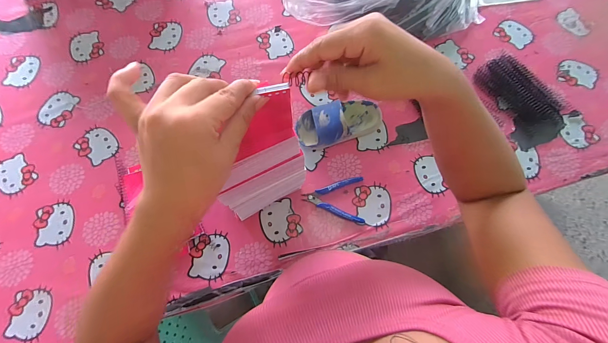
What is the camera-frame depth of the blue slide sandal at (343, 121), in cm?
54.3
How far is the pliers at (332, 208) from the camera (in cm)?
52.3
